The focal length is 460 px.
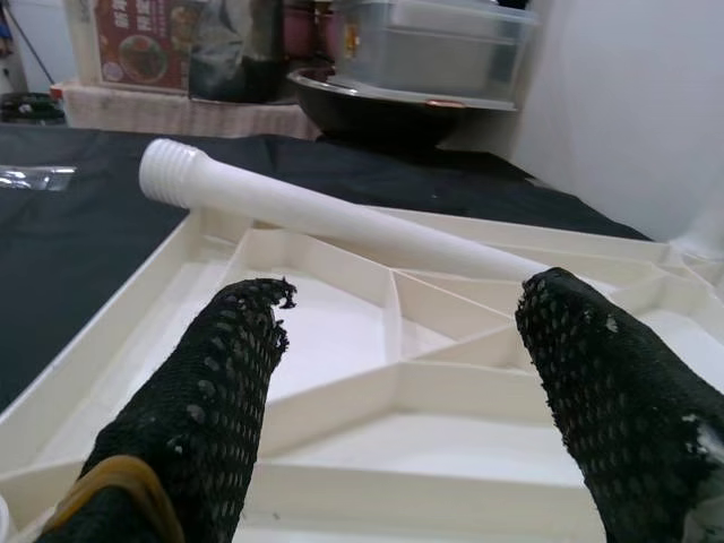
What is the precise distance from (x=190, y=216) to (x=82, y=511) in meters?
0.315

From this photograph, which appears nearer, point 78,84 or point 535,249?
point 535,249

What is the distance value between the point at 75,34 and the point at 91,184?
62.3 cm

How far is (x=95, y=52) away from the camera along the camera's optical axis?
0.918 metres

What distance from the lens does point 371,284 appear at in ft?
0.989

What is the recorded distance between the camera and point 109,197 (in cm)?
45.7

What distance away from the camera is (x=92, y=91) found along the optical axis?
3.063 ft

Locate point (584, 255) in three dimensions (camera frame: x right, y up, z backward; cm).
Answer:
(19.2, 1.2, -38.7)

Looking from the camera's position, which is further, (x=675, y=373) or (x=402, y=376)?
(x=402, y=376)

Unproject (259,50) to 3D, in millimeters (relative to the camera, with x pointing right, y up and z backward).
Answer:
(-210, 469, -981)

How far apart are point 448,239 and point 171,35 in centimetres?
85.5

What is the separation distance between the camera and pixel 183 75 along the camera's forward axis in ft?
3.147

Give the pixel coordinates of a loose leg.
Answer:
(328, 216)

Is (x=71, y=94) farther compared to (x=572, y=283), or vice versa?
(x=71, y=94)

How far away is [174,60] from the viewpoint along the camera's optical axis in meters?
0.942

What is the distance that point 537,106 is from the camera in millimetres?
739

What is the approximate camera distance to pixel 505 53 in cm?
74.1

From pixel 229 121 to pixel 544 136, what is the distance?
0.653 metres
